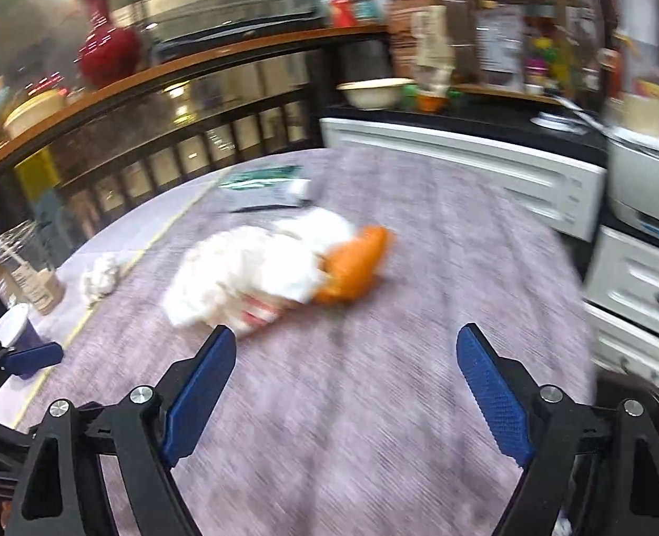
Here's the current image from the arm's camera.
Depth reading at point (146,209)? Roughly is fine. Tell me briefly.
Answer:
Looks like 59 cm.
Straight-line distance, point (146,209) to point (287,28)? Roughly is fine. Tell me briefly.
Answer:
That's roughly 71 cm.
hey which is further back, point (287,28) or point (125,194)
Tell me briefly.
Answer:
My answer is point (125,194).
